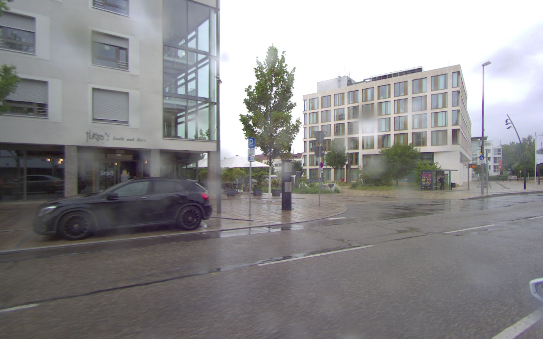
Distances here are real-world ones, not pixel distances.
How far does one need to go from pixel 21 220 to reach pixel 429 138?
189 ft

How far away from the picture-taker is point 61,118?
14.4 meters

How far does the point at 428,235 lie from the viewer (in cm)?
735

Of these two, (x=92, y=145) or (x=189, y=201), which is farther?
(x=92, y=145)

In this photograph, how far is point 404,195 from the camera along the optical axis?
22748mm

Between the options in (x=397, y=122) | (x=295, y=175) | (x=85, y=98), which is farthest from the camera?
(x=397, y=122)

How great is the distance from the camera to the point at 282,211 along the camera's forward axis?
38.4 feet

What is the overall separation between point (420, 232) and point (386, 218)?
2.41 m

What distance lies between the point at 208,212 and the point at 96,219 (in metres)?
2.79

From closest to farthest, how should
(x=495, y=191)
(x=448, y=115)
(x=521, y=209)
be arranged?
(x=521, y=209) < (x=495, y=191) < (x=448, y=115)

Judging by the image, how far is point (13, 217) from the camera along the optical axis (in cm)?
924

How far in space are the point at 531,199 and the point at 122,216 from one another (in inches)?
933

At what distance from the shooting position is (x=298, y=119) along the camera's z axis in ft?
50.9

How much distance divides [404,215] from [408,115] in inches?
1946

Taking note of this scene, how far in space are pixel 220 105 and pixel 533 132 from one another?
163ft

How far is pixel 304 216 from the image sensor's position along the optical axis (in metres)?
10.3

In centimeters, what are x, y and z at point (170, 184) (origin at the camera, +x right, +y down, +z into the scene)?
(-292, 36, 793)

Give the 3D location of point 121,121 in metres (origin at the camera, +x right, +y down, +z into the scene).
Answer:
(-8.79, -2.79, 16.06)

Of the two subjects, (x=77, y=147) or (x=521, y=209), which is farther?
(x=77, y=147)

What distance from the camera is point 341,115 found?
62.4m

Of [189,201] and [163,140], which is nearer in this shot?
[189,201]

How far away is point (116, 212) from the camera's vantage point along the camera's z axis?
7141mm

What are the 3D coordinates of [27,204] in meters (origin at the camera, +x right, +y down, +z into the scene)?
(-10.82, 1.40, 12.22)
